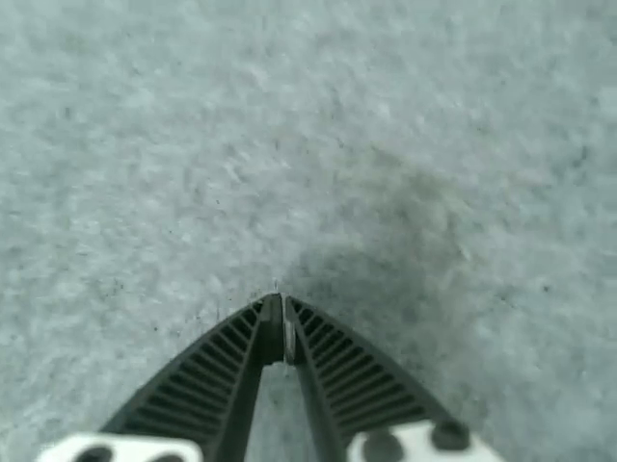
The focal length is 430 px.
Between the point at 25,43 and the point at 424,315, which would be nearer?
the point at 424,315

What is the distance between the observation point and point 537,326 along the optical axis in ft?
0.576

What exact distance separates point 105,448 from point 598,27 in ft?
1.025

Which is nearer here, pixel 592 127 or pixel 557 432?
pixel 557 432

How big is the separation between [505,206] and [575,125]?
0.065m

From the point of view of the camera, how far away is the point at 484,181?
204 mm

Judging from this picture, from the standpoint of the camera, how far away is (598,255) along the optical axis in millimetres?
190

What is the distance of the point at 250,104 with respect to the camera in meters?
0.217

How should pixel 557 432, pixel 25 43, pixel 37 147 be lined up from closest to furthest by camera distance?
pixel 557 432 < pixel 37 147 < pixel 25 43

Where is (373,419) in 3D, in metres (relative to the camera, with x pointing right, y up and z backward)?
(0.013, -0.035, -0.083)

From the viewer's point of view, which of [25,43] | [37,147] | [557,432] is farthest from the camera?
[25,43]

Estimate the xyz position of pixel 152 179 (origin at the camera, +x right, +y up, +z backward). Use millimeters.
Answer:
(-69, 24, -196)

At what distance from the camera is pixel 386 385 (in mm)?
91

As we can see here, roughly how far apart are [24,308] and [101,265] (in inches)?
1.26

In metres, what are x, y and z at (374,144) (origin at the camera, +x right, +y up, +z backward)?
(0.033, 0.042, -0.210)

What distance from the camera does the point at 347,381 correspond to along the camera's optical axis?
3.67 inches

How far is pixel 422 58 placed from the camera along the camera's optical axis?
0.771ft

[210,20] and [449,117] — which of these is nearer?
[449,117]

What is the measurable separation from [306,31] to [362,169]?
0.093m

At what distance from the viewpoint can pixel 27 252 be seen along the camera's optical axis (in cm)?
17.9

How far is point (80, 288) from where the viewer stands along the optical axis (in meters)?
0.174

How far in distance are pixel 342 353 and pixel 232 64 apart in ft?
0.583

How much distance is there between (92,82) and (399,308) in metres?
0.184
